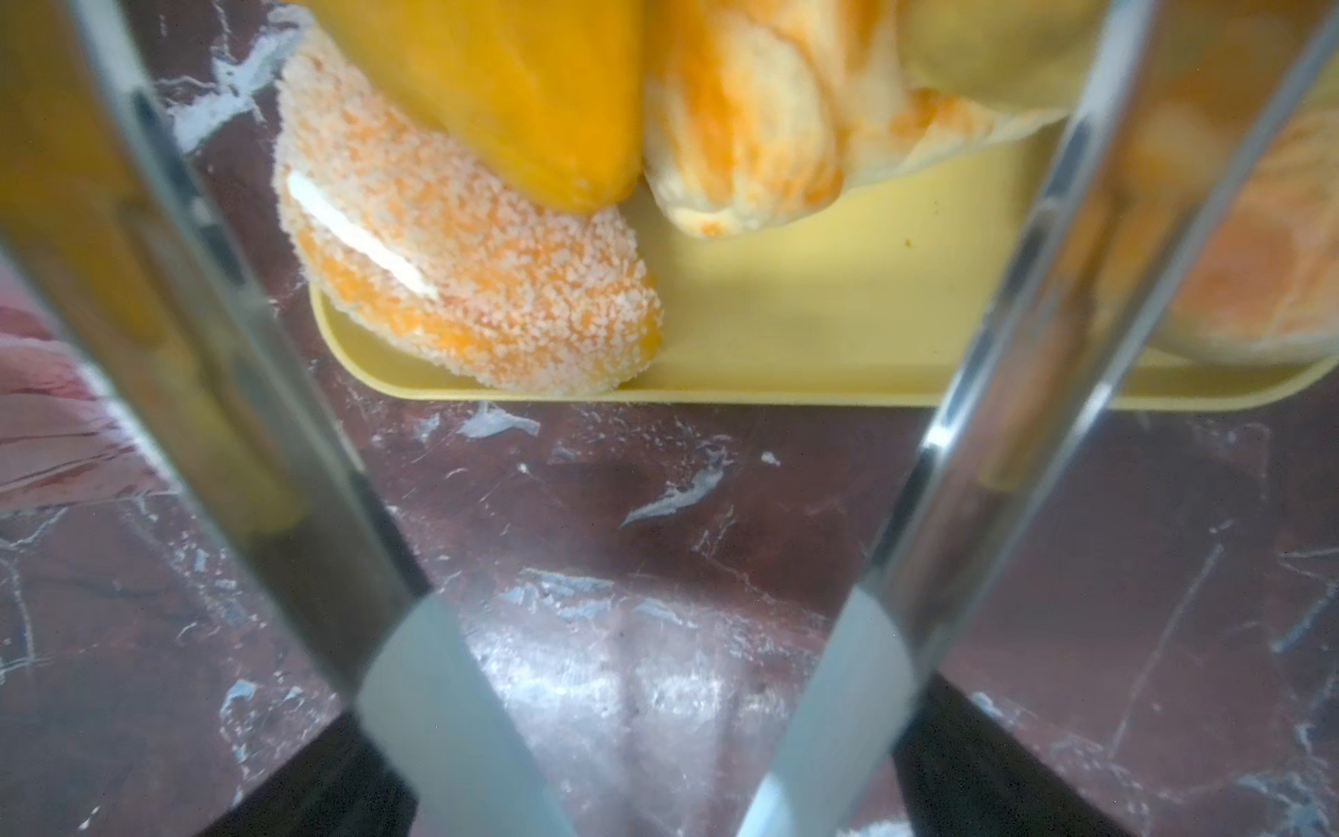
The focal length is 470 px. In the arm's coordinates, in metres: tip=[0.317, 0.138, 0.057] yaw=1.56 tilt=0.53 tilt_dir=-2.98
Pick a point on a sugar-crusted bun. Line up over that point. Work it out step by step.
Sugar-crusted bun: pixel (464, 289)
Going straight down, the gripper lands at: (676, 603)
Gap right in the picture ≈ -0.042 m
Gap up in the picture ≈ 0.075 m
Picture right, in the arm's axes = (cos(yaw), sin(yaw)) = (cos(1.56), sin(1.56)) = (0.011, 1.000)
Picture up, in the arm's axes = (-sin(yaw), cos(yaw)) = (-1.000, 0.011)
Move = gap right × picture right + gap up × picture up = -0.042 × (0.011, 1.000) + 0.075 × (-1.000, 0.011) = (-0.075, -0.041) m
Target = tip + move = (0.317, 0.138) + (-0.075, -0.041) = (0.242, 0.097) m
Distance to move = √((-0.075)² + (-0.041)²) = 0.085 m
Lined up before the move (within 0.02 m)? 0.085 ≥ 0.02, so no
